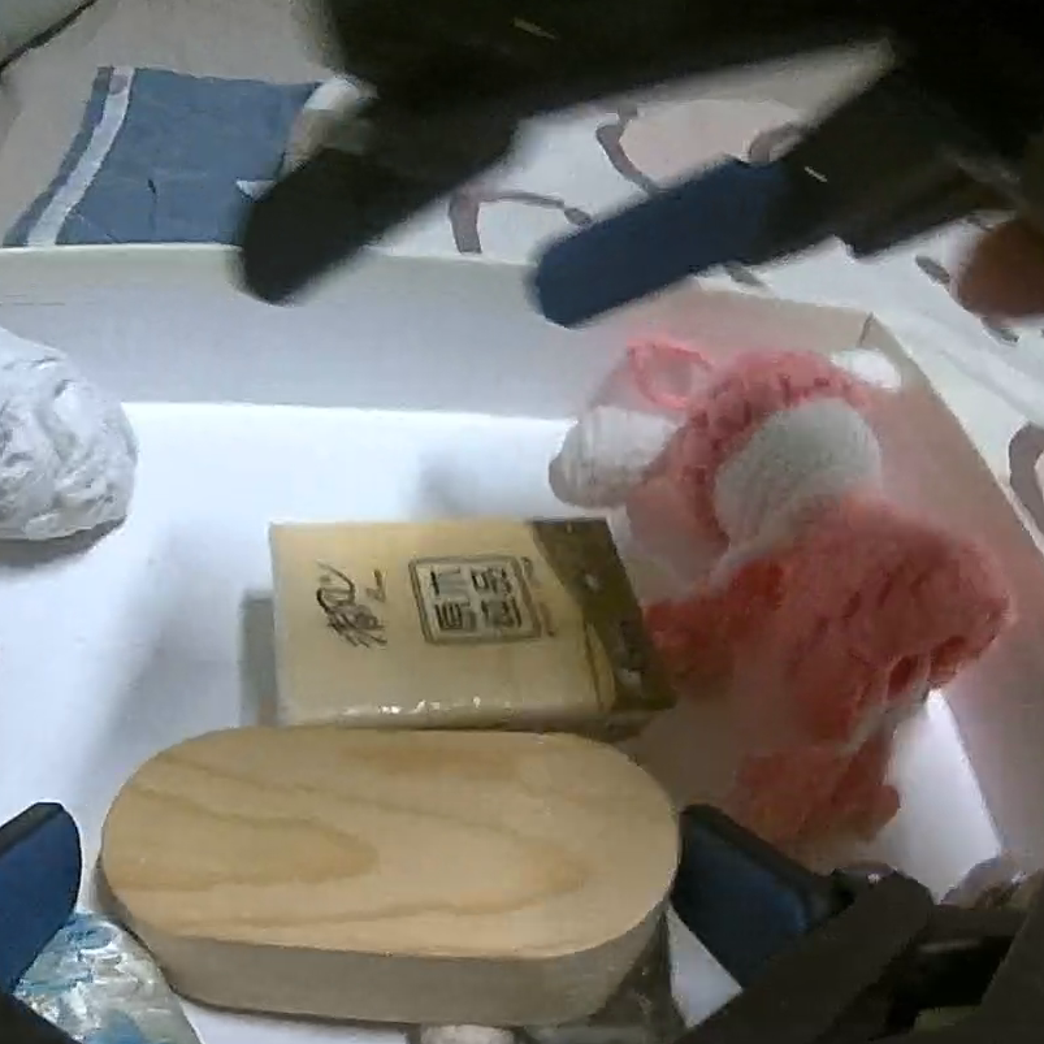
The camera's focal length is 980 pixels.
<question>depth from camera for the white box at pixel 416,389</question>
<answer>Its depth is about 261 mm.</answer>
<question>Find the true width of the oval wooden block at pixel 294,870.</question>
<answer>roughly 43 mm</answer>
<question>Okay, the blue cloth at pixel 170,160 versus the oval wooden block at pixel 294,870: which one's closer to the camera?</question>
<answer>Pretty sure it's the oval wooden block.</answer>
